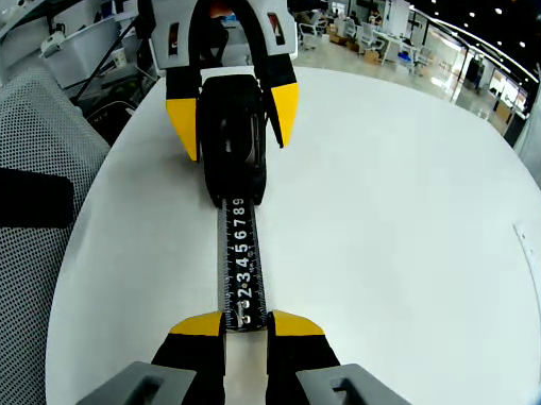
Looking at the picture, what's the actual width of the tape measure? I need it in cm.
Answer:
2.4 centimeters
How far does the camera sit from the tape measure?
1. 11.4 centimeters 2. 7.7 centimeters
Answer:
1
